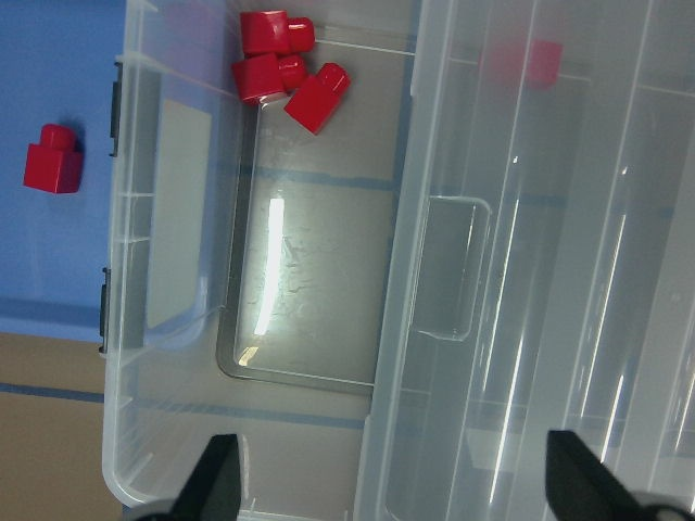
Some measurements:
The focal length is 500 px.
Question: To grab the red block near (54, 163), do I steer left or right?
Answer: Left, no doubt.

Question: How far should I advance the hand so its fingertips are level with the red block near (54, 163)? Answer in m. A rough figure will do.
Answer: 0.28 m or so.

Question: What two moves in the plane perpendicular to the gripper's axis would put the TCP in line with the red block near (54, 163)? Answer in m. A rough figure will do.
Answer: Move 0.27 m left and 0.11 m up.

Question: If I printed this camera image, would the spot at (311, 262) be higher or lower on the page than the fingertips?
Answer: The spot at (311, 262) is higher in the camera image.

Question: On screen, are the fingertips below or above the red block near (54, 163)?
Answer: The fingertips appear below the red block near (54, 163) in the image.

